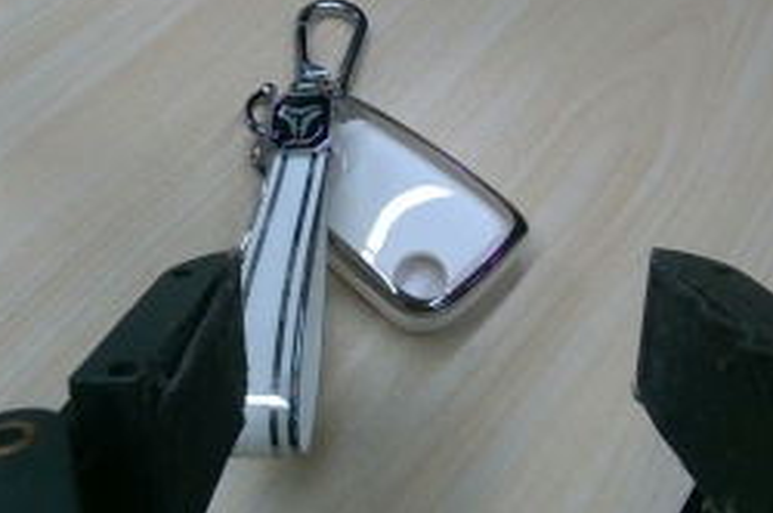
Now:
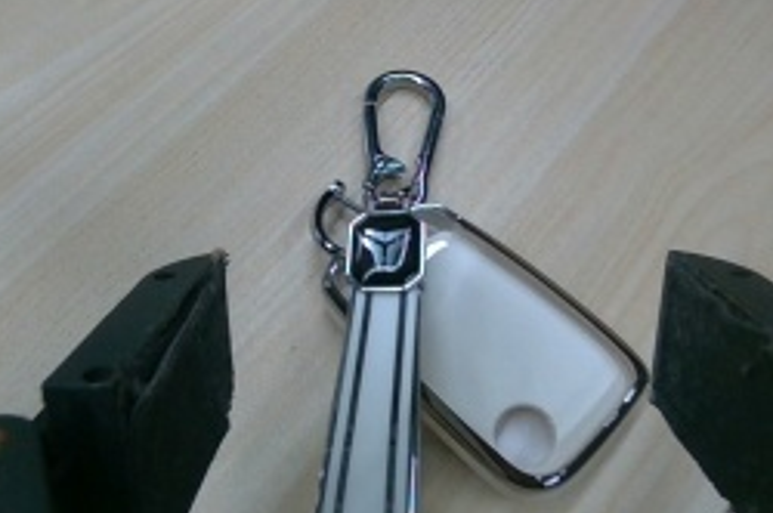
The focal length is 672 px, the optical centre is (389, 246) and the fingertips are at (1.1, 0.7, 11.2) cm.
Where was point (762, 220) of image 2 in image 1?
[643, 118]
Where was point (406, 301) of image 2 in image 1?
[316, 161]
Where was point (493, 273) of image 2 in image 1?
[401, 151]
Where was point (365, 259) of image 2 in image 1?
[282, 129]
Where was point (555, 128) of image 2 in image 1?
[465, 44]
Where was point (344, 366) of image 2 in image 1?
[259, 209]
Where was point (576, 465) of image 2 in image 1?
[460, 290]
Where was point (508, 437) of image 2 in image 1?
[404, 274]
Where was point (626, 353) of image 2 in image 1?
[509, 209]
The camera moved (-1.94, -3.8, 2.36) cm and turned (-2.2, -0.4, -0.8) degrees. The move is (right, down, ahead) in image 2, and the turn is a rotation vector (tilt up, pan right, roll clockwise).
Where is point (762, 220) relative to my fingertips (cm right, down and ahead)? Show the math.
Same point in image 1: (643, 118)
Lens distortion: small
Corrected for the turn = (643, 118) rotated by (2.2, 0.4, 0.8) degrees = (652, 94)
Parallax in y = 94 - 220 = -126 px
Pixels from centre = 94 - 246 = -152 px
Depth = (focal length × move down - pixels from centre × move ahead) / parallax = (672 × (-3.8) - (-152) × 2.36) / (-126) = (-2553.6 - (-358.72)) / (-126) = -2194.88 / (-126) = 17.4 cm
Right of the camera = (x - centre x) × depth / focal length = (762 - 389) × 17.4 / 672 = 9.7 cm
Down from the camera = (y - centre y) × depth / focal length = (220 - 246) × 17.4 / 672 = -0.7 cm
Offset = (right, down, depth) - fingertips = (9.7, -0.7, 17.4) - (1.1, 0.7, 11.2) = (8.6, -1.4, 6.2) cm
Between the fingers? no
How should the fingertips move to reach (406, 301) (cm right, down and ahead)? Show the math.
Same point in image 1: (316, 161)
Lens distortion: small
Corrected for the turn = (316, 161) rotated by (2.2, 0.4, 0.8) degrees = (322, 134)
Parallax in y = 134 - 301 = -167 px
Pixels from centre = 134 - 246 = -112 px
Depth = (focal length × move down - pixels from centre × move ahead) / parallax = (672 × (-3.8) - (-112) × 2.36) / (-167) = (-2553.6 - (-264.32)) / (-167) = -2289.28 / (-167) = 13.7 cm
Right of the camera = (x - centre x) × depth / focal length = (406 - 389) × 13.7 / 672 = 0.3 cm
Down from the camera = (y - centre y) × depth / focal length = (301 - 246) × 13.7 / 672 = 1.1 cm
Offset = (right, down, depth) - fingertips = (0.3, 1.1, 13.7) - (1.1, 0.7, 11.2) = (-0.8, 0.4, 2.5) cm
Between the fingers? no
